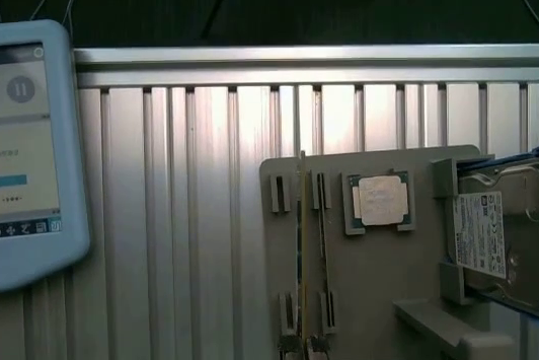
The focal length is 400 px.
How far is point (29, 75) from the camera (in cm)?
34.0
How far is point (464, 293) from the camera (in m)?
0.342
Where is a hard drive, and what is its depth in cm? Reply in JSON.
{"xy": [524, 252], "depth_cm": 25.4}
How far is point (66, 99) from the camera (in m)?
0.339
